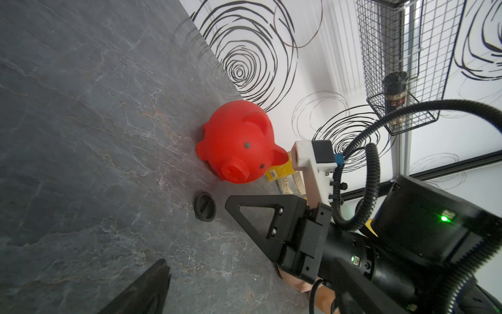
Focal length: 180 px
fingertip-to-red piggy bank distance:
13.2 cm
